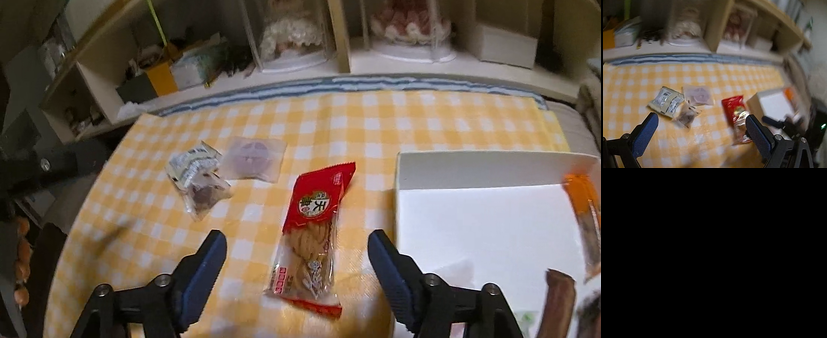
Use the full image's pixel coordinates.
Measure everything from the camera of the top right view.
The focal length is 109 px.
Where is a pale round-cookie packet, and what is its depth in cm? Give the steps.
Location: (699, 95)
Endpoints: (684, 95), (711, 95)
Size in the image = 711 - 684 = 27 px
Actual size ~ 6.7 cm
Distance from the camera = focal length * actual size / size in the image = 109 * 6.7 / 27 = 27.0 cm
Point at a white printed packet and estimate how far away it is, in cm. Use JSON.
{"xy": [666, 102], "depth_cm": 21.2}
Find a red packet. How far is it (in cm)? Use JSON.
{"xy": [736, 113], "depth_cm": 24.5}
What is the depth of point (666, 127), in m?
0.199
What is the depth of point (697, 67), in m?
0.307
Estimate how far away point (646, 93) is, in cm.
22.4
